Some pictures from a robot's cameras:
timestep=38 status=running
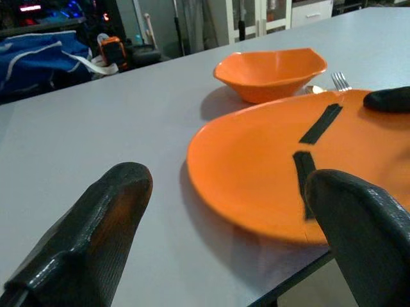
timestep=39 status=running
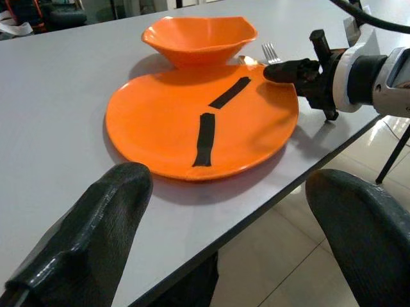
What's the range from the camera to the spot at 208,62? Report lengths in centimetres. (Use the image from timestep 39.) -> 39 cm
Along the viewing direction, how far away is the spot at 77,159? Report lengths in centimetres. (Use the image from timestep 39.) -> 27 cm
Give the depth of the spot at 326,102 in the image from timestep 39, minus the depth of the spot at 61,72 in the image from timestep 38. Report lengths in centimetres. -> -45 cm
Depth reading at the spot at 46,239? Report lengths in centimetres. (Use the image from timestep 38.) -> 6 cm
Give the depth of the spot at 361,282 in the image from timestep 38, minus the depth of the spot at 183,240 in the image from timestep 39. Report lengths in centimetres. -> -13 cm
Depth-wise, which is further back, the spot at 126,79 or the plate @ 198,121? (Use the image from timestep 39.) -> the spot at 126,79
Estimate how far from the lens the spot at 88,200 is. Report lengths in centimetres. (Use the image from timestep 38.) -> 7 cm
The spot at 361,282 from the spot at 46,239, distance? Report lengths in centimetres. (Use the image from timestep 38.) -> 8 cm
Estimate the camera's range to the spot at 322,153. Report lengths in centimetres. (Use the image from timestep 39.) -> 27 cm
